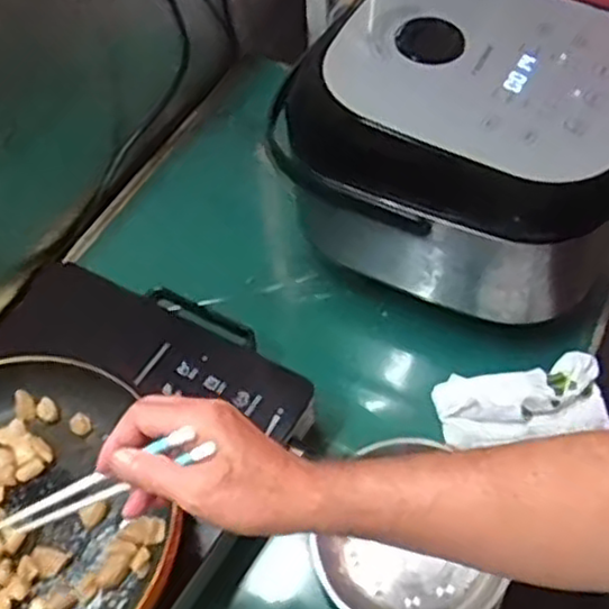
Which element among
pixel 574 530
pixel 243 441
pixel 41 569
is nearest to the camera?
pixel 574 530

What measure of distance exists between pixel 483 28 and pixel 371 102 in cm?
15.1

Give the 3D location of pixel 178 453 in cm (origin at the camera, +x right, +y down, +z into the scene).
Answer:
(-7.8, 9.2, 49.3)

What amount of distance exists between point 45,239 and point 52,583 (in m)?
0.467

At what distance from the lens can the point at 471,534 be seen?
0.459 metres

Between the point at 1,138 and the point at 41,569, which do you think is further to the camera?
the point at 1,138

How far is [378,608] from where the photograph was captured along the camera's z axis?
0.660 m

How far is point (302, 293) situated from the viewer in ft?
2.943

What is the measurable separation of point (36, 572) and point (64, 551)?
26 mm

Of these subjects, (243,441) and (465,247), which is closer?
(243,441)

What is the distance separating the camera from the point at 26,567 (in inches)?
24.94

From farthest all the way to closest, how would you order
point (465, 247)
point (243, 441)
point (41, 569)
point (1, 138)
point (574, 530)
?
1. point (1, 138)
2. point (465, 247)
3. point (41, 569)
4. point (243, 441)
5. point (574, 530)

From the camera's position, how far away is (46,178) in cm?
93.1

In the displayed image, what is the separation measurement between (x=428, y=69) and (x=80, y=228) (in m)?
0.517

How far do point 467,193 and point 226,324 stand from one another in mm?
282

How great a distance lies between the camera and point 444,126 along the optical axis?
65.0cm

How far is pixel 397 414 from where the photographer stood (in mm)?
1024

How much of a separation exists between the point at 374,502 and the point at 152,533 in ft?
0.812

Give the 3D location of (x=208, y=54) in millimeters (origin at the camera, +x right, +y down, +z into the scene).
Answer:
(-132, -347, 1095)

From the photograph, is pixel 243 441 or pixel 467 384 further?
pixel 467 384

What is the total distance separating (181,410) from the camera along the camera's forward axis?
1.628ft

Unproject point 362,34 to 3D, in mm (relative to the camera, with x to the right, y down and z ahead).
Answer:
(53, -244, 706)

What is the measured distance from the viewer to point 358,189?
0.709m
